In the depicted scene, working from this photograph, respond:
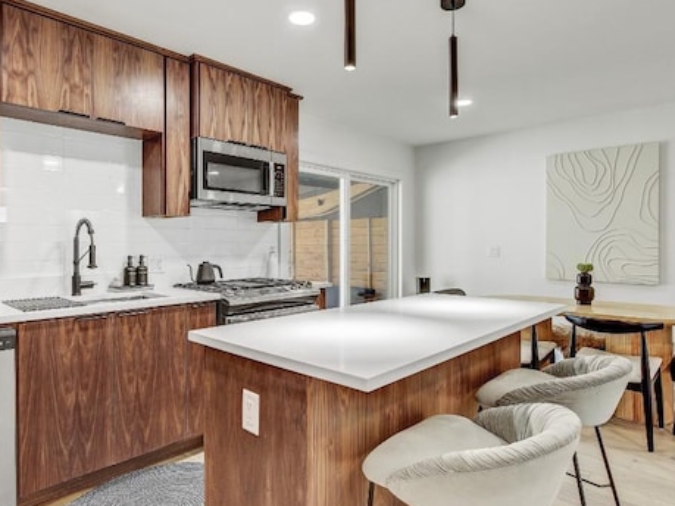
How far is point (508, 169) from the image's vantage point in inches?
195

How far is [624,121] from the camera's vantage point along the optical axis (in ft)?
13.9

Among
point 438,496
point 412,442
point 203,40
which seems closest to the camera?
point 438,496

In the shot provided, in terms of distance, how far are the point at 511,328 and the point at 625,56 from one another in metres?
2.27

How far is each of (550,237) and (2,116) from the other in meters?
4.42

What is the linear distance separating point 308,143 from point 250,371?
10.4ft

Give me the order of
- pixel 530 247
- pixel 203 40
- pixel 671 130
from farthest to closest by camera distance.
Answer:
pixel 530 247, pixel 671 130, pixel 203 40

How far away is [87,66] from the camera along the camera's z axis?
260 cm

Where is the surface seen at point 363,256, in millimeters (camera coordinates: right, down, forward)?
(289, 40, 5281)

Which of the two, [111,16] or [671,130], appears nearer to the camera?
[111,16]

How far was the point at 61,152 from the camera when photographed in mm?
2864

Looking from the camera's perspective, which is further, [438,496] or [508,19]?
[508,19]

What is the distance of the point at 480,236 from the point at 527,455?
4337mm

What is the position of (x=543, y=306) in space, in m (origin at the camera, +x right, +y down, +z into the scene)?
(1.04, 0.27, 2.45)

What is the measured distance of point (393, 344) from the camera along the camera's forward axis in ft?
4.82

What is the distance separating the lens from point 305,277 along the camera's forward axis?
179 inches

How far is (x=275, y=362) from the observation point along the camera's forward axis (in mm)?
1304

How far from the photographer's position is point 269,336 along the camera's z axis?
61.8 inches

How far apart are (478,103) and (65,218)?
3.19 meters

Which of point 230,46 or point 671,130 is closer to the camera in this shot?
point 230,46

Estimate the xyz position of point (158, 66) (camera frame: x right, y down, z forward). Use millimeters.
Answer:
(-1101, -1141, 2930)

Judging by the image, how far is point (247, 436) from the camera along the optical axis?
1493 mm

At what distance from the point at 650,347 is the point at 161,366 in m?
3.22
